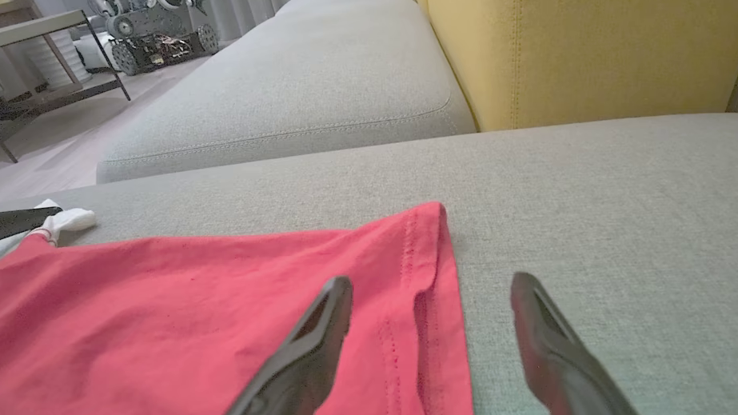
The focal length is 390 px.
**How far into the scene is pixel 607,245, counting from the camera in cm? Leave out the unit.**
19.2

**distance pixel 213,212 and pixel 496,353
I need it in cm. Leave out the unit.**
22.6

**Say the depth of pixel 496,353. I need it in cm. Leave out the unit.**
15.2

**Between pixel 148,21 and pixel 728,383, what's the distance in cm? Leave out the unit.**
357.8

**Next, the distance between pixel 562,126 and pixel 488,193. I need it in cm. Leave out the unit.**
15.1

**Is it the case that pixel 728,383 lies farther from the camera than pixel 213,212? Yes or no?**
No

